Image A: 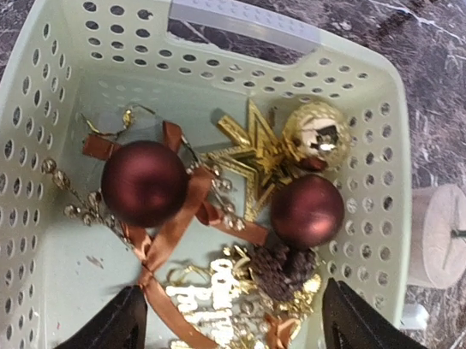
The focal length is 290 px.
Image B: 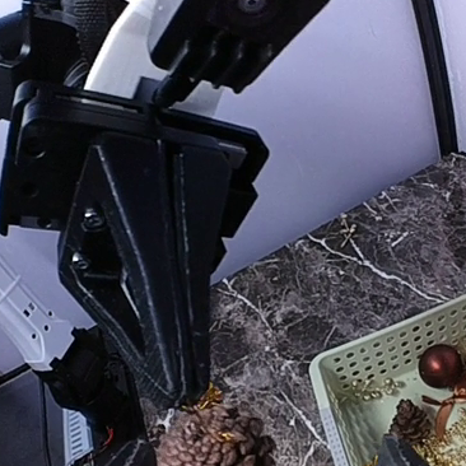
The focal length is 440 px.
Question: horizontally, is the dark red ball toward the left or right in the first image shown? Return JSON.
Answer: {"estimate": "left"}

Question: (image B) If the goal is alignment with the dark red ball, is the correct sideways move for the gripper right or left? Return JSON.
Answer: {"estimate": "right"}

